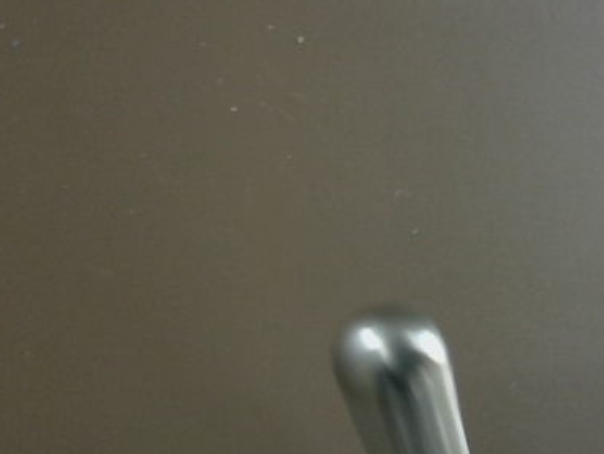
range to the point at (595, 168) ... 33.6cm
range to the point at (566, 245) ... 32.7cm
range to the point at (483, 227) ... 31.5cm
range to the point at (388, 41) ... 31.0cm
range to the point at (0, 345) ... 25.8cm
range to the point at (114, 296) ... 26.9cm
